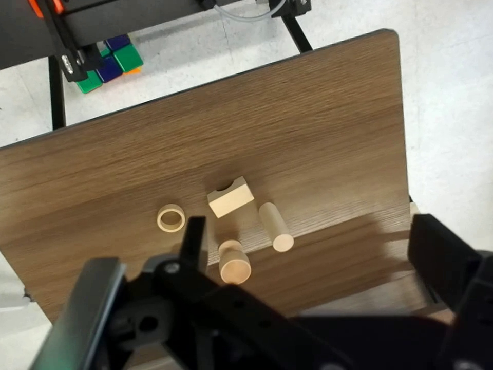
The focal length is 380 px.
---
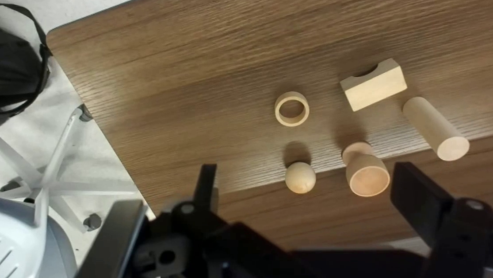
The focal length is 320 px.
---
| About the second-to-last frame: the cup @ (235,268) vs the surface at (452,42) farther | the surface at (452,42) |
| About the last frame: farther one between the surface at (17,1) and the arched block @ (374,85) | the surface at (17,1) |
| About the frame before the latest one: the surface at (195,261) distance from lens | 0.122 m |
